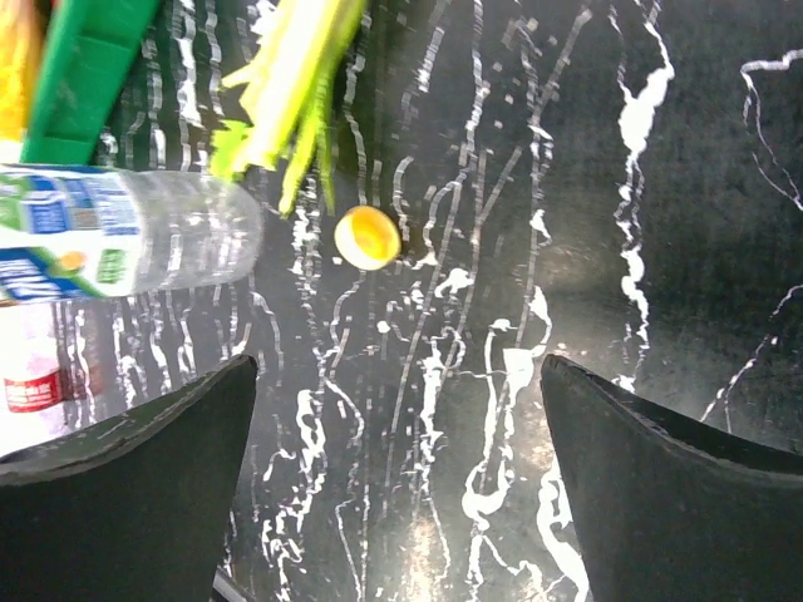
Dragging a cursor across the photo from the left edge to the right edge, which would it pass first, the yellow cap near column 366, row 235 or the bottle near column 84, row 231?
the bottle

If the hand sits mid-frame, which side of it, left or right, has more room to spare because of the bottle near column 84, row 231?
right

